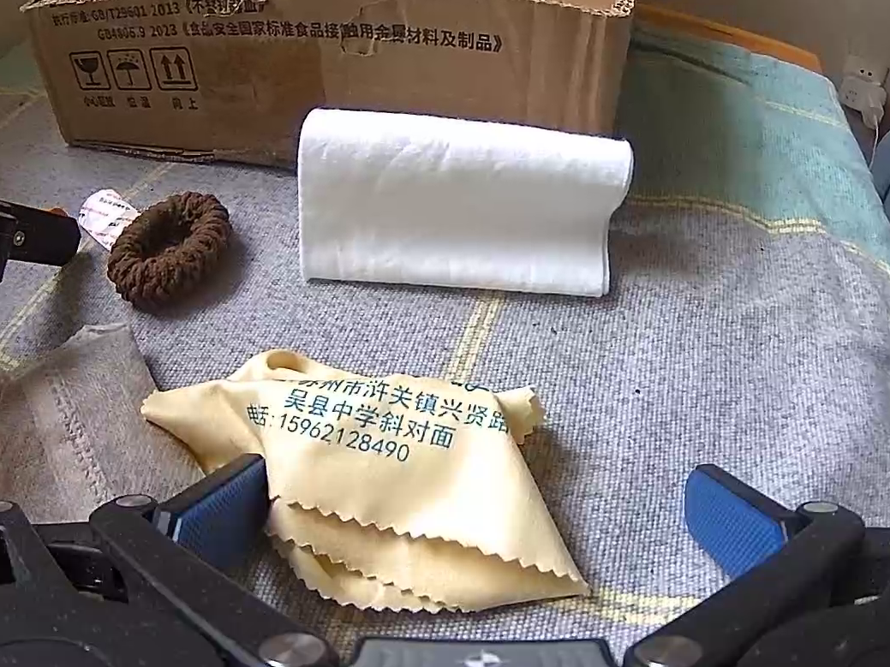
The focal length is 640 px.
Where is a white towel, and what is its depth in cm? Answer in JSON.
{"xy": [401, 196], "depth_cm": 18.1}
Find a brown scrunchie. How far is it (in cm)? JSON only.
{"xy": [158, 266], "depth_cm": 17.8}
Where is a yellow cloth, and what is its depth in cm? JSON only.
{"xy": [406, 502], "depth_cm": 11.6}
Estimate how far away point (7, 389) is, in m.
0.139
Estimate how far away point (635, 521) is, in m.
0.144
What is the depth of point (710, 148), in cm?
25.6
